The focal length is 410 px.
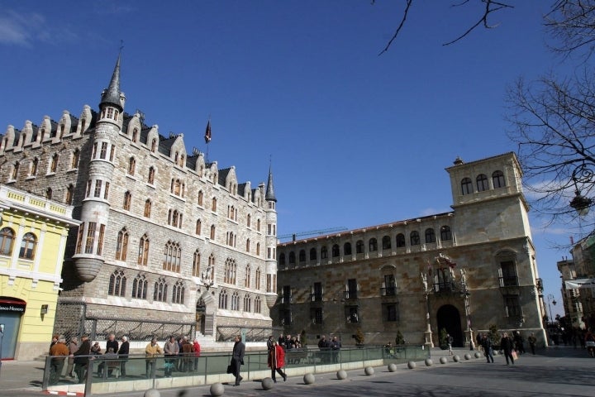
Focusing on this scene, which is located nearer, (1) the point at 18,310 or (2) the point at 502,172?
(1) the point at 18,310

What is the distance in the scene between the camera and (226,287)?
130 ft

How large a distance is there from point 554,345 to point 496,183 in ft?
59.6

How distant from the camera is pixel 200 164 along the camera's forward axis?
39.0 m

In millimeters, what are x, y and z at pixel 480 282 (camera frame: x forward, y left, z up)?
(39031, -17319, -7936)

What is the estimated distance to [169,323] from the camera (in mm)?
30938

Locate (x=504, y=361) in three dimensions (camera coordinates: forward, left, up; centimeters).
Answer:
(2409, -1209, -953)

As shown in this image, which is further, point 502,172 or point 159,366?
point 502,172

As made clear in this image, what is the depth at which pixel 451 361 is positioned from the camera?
2612 centimetres

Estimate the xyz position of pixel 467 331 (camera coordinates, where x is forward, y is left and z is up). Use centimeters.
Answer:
(3838, -1580, -1234)

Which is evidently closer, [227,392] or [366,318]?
[227,392]

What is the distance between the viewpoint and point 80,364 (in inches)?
463

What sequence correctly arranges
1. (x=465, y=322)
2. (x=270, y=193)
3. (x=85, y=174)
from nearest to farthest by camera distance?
(x=85, y=174) < (x=465, y=322) < (x=270, y=193)

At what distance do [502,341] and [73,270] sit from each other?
84.0 ft

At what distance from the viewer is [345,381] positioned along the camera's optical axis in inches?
627

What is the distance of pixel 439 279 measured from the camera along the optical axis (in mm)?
41469

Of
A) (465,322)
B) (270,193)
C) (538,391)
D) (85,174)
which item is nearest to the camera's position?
(538,391)

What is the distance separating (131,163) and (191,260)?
969cm

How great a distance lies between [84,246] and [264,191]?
86.2 feet

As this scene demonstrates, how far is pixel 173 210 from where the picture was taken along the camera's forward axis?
34.5 metres

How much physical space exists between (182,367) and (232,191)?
30776 millimetres

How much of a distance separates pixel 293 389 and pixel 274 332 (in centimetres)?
3348

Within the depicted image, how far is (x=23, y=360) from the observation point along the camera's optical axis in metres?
20.4
